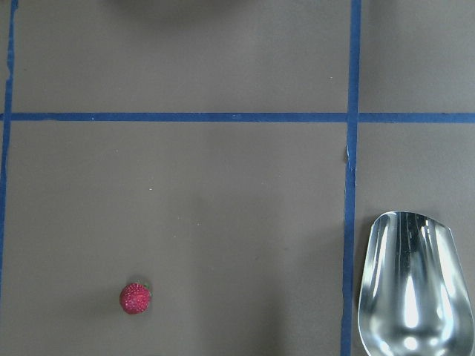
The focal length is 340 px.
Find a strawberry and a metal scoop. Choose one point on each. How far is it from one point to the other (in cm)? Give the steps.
Strawberry: at (136, 296), depth ≈ 35.6 cm
Metal scoop: at (414, 311), depth ≈ 31.9 cm
Difference across the image ≈ 27.0 cm
Depth difference = 35.6 - 31.9 = 3.7 cm
Straight-line distance = √(difference across the image² + depth difference²) = √(27.0² + 3.7²) = 27.3 cm
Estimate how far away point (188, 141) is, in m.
0.38
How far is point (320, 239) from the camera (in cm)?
35.2
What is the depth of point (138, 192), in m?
0.38
